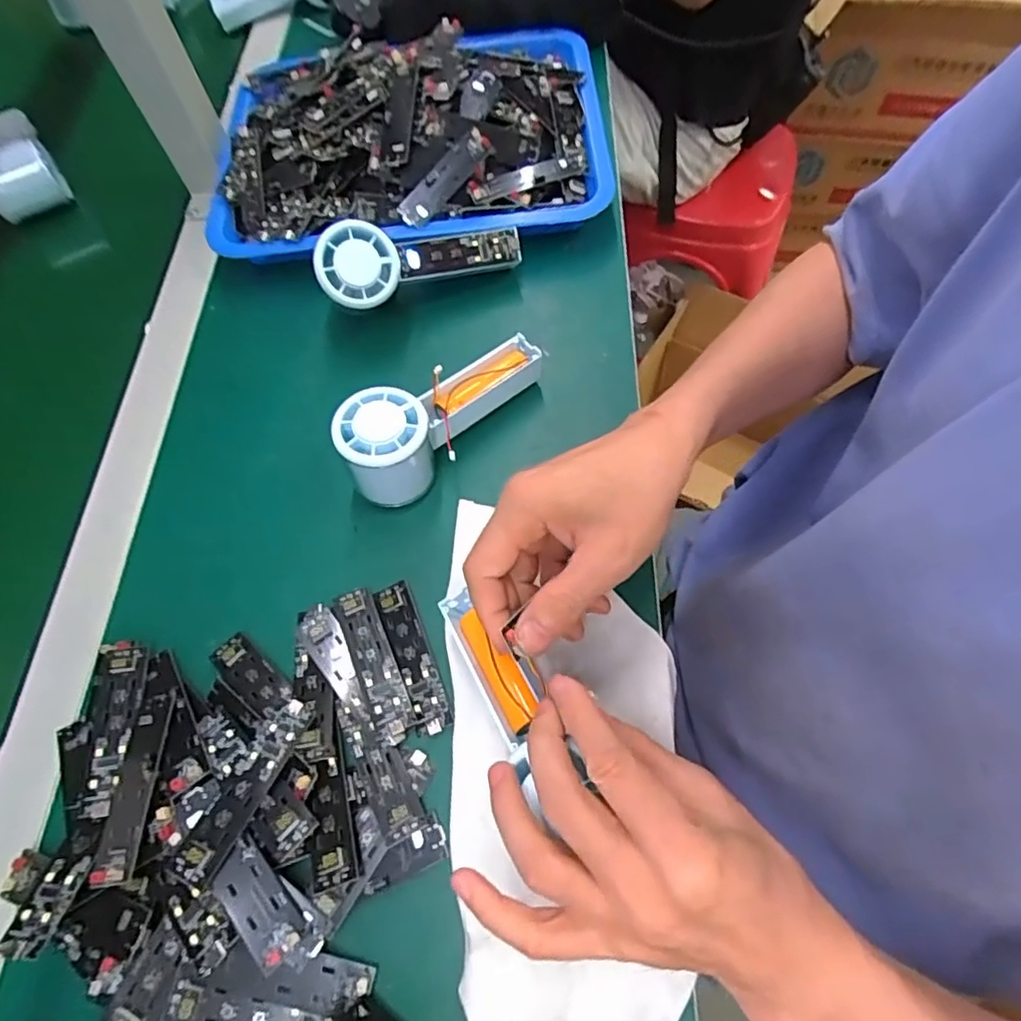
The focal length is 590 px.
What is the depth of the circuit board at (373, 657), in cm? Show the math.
Edge pixels: (348, 593), (402, 741)
Physical span ~ 9.2 cm
Span in the image = sqrt((402 - 348)**2 + (741 - 593)**2) = 158 px
Distance from the camera = focal length * physical span / span in the image = 590 * 9.2 / 158 = 34.4 cm
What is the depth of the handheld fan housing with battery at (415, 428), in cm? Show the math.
Edge pixels: (331, 441), (541, 365)
Physical span ~ 14.7 cm
Span in the image = sqrt((541 - 331)**2 + (441 - 365)**2) = 223 px
Distance from the camera = focal length * physical span / span in the image = 590 * 14.7 / 223 = 38.9 cm
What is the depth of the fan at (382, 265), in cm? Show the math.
Edge pixels: (312, 261), (521, 261)
Physical span ~ 15.5 cm
Span in the image = 521 - 312 = 209 px
Distance from the camera = focal length * physical span / span in the image = 590 * 15.5 / 209 = 43.8 cm
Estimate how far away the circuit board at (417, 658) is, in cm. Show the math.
Edge pixels: (389, 586), (440, 733)
Physical span ~ 9.1 cm
Span in the image = sqrt((440 - 389)**2 + (733 - 586)**2) = 156 px
Distance from the camera = focal length * physical span / span in the image = 590 * 9.1 / 156 = 34.4 cm
